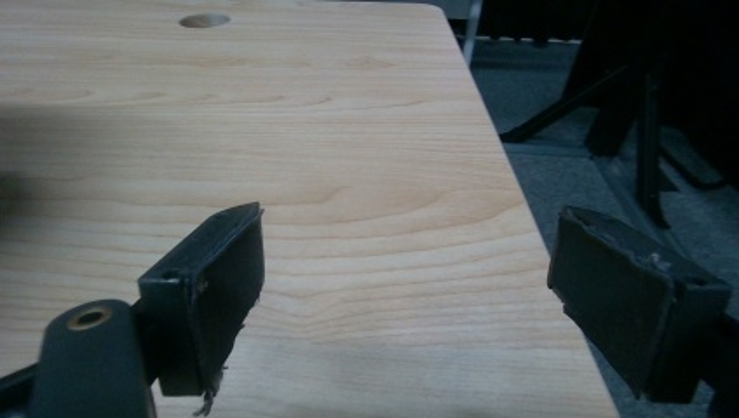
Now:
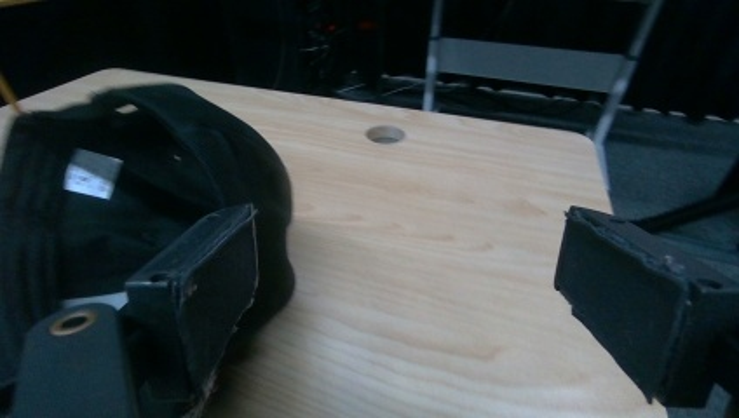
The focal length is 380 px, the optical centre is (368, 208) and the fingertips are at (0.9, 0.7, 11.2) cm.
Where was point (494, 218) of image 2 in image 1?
[334, 75]
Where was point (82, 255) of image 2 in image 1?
out of view
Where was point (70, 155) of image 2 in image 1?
out of view
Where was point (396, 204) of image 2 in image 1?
[211, 76]
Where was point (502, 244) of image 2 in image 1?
[344, 95]
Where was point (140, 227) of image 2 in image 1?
out of view
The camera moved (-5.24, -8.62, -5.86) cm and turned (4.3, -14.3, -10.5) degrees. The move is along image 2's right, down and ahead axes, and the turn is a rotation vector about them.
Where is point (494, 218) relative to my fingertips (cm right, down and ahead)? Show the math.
Same point in image 1: (334, 75)
Lens distortion: small
With the camera's turn undone = (334, 75) rotated by (-4.3, 14.3, 10.5) degrees = (451, 109)
Parallax in y = 109 − 218 = -109 px
Pixels from centre = 109 − 208 = -99 px
Depth = (focal length × move down − pixels from centre × move ahead) / parallax = (380 × (-8.62) − (-99) × (-5.86)) / (-109) = (-3275.6 − 580.14) / (-109) = -3855.74 / (-109) = 35.4 cm
Right of the camera = (x − centre x) × depth / focal length = (494 − 368) × 35.4 / 380 = 11.7 cm
Down from the camera = (y − centre y) × depth / focal length = (218 − 208) × 35.4 / 380 = 0.9 cm
From the fingertips = (right, down, depth) − fingertips = (11.7, 0.9, 35.4) − (0.9, 0.7, 11.2) = (10.8, 0.2, 24.2) cm
Between the fingers? no
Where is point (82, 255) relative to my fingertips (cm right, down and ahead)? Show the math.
Same point in image 1: out of view, so can't triangulate
Depth ≈ 24.0 cm
Right of the camera ≈ -18.3 cm
Down from the camera ≈ 3.0 cm
From the fingertips = (right, down, depth) − fingertips = (-18.3, 3.0, 24.0) − (0.9, 0.7, 11.2) = (-19.2, 2.3, 12.8) cm
Between the fingers? no
